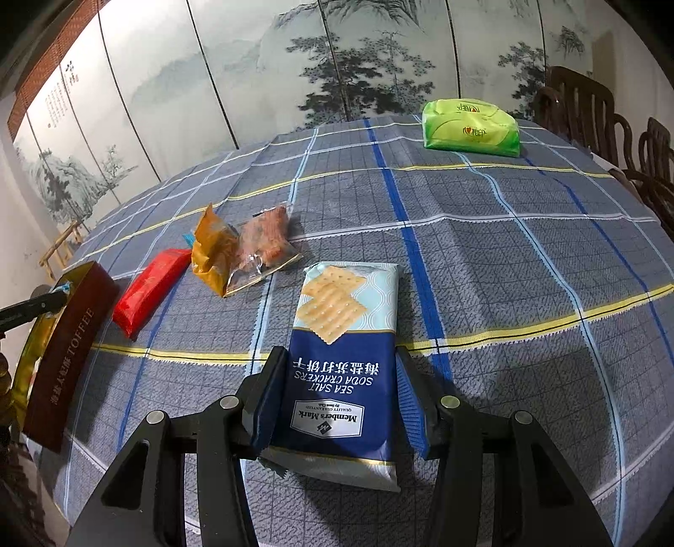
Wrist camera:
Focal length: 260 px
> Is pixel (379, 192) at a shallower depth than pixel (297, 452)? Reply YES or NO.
NO.
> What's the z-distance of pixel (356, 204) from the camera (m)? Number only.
0.232
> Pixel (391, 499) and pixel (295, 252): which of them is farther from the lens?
pixel (295, 252)
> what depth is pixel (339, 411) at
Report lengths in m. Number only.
0.096
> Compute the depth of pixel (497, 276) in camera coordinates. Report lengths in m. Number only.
0.147
